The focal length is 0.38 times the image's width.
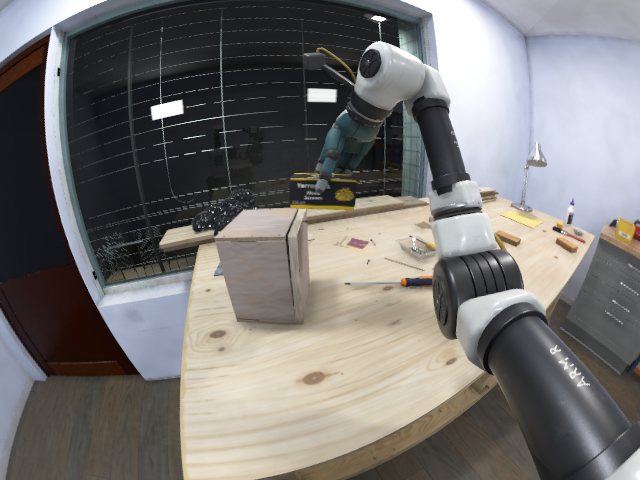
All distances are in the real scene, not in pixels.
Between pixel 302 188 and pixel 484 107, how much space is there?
1.762m

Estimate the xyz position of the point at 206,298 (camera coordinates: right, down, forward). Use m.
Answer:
(-0.301, 0.155, 0.584)

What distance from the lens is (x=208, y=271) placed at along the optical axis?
712mm

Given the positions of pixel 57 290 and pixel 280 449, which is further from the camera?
pixel 57 290

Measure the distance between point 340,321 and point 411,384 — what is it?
0.684 ft

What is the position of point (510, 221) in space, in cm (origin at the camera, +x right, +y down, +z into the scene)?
(101.8, -9.9, 101.7)

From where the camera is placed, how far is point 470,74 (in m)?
1.157

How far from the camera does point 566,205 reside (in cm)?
143.1

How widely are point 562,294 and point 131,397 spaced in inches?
147.42

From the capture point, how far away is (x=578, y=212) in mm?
1313

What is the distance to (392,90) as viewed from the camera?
10.30 inches

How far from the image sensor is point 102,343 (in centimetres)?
100.9

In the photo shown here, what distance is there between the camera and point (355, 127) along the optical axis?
331mm

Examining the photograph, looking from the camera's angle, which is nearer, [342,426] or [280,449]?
[280,449]

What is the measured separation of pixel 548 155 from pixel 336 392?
8.844 ft

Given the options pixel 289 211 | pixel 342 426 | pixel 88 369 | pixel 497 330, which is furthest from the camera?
pixel 88 369

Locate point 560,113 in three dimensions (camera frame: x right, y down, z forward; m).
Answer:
(2.235, -1.176, 1.227)

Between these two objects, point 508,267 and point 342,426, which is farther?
point 342,426

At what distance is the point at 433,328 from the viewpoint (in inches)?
17.95

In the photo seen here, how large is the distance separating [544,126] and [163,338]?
3496 millimetres

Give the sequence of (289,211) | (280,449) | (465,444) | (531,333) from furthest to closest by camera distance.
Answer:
1. (465,444)
2. (289,211)
3. (280,449)
4. (531,333)

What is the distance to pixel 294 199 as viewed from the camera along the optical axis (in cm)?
39.6

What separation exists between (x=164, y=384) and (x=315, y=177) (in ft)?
5.359
